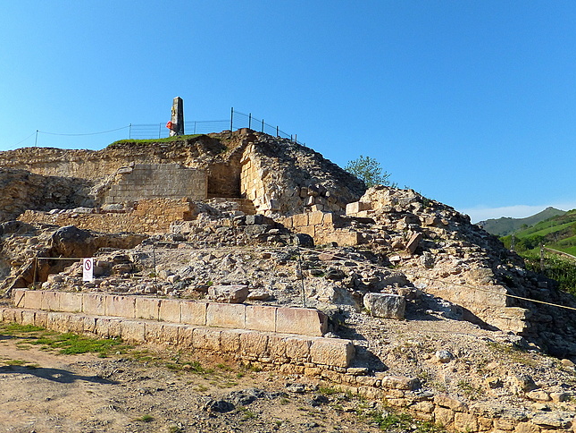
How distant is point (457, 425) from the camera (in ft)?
13.6

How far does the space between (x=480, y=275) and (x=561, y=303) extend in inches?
149

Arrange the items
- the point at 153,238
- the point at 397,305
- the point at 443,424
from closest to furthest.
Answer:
1. the point at 443,424
2. the point at 397,305
3. the point at 153,238

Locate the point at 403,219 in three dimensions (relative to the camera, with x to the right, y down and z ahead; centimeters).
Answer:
(300, 9, 1041)

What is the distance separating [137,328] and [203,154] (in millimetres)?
17141

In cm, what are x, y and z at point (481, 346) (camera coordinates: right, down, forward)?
(257, 172, 519)

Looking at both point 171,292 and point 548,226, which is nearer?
point 171,292

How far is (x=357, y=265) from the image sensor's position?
323 inches

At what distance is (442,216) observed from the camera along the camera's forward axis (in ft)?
34.7

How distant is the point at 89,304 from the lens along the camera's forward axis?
8384 mm

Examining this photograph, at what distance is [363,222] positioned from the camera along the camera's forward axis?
1103cm

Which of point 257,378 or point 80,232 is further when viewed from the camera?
point 80,232

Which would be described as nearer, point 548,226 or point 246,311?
point 246,311

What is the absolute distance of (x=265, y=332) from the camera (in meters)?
6.01

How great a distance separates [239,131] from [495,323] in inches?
760

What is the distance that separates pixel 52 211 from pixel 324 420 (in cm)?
1877

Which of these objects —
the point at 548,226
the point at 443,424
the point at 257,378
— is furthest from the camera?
the point at 548,226

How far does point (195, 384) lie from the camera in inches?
205

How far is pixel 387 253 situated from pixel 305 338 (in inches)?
186

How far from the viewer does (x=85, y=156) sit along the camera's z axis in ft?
86.5

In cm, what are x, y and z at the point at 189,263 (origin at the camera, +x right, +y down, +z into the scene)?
(-221, 107, 927)

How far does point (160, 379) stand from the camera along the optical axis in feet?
17.7

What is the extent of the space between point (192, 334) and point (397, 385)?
11.1 feet
